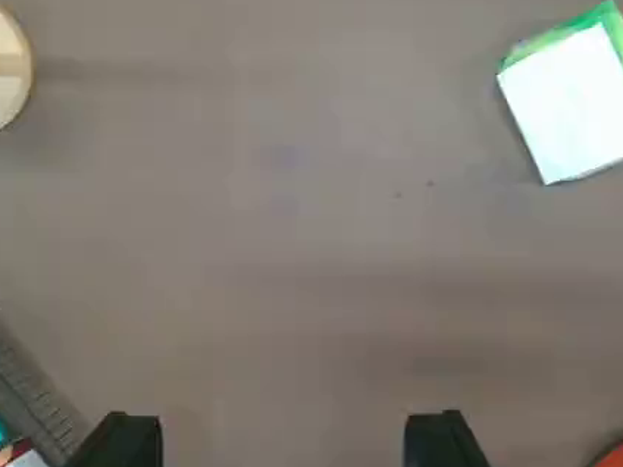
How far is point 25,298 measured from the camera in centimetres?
66.3

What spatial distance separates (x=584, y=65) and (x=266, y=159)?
30.9 centimetres

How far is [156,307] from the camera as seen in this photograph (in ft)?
2.080

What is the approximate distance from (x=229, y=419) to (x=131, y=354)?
0.438 ft

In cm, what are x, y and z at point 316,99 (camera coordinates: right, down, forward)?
(0.5, -13.7, 58.3)

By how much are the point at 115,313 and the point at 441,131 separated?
408 mm

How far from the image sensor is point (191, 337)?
0.630 m

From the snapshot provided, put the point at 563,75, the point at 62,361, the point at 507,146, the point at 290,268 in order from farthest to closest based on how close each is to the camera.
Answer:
1. the point at 62,361
2. the point at 290,268
3. the point at 507,146
4. the point at 563,75

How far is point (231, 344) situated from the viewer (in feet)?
2.040

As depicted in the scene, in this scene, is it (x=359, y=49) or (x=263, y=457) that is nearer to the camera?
(x=359, y=49)

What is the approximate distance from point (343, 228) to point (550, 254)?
0.682 ft

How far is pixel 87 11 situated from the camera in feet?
2.030

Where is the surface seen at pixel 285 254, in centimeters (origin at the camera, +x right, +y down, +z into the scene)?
(-2.7, 2.3, 60.2)

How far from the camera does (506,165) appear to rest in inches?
21.90

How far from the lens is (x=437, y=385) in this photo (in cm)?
58.6

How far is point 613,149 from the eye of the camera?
1.563 feet

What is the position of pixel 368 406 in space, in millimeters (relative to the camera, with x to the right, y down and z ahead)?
(60, 184, 601)

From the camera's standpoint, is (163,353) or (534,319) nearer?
(534,319)

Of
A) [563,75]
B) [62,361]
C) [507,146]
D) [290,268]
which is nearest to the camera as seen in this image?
[563,75]

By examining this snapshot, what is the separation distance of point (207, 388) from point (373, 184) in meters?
0.290

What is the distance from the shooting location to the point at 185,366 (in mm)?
634

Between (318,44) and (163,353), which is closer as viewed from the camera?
(318,44)

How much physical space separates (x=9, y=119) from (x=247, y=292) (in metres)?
0.330
